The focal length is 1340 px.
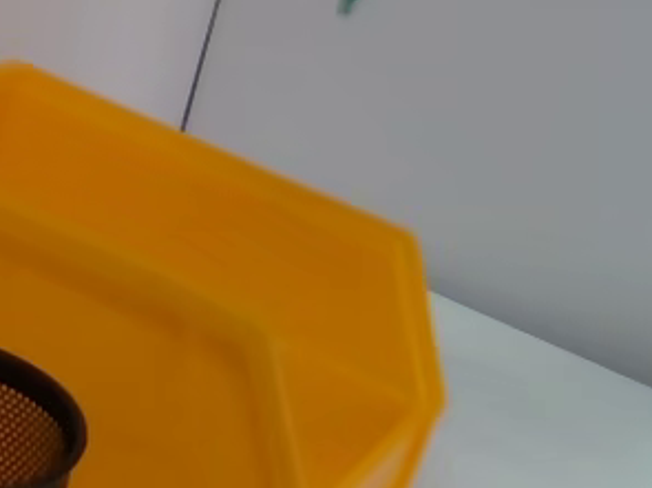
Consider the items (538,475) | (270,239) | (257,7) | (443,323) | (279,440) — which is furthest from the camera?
(257,7)

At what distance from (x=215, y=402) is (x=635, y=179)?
466mm

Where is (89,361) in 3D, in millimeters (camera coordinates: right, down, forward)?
(-73, 37, 425)

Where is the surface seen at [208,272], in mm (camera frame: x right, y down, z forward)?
(-46, 12, 541)

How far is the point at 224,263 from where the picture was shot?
53.8 cm

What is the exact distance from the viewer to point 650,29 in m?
0.79

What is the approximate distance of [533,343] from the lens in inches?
31.37

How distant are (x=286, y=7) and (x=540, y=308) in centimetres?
24.9

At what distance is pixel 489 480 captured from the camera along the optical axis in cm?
61.3

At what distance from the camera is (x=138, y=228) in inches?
21.58

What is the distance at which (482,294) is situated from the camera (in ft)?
2.81

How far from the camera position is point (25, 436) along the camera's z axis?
1.185 feet

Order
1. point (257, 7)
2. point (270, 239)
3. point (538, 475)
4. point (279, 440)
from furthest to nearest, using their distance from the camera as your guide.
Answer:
point (257, 7) → point (538, 475) → point (270, 239) → point (279, 440)

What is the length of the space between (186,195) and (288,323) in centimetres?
6.4

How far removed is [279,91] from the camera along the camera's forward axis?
0.88 m

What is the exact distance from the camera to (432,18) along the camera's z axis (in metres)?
0.83

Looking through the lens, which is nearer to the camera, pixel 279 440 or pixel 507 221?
pixel 279 440

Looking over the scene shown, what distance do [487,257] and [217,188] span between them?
0.35 m

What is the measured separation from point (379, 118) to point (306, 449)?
36.6 centimetres

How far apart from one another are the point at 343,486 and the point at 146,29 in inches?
16.98

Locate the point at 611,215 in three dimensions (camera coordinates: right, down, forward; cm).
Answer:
(17.5, -1.8, 81.9)

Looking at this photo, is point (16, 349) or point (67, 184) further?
point (67, 184)

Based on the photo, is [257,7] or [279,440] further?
[257,7]
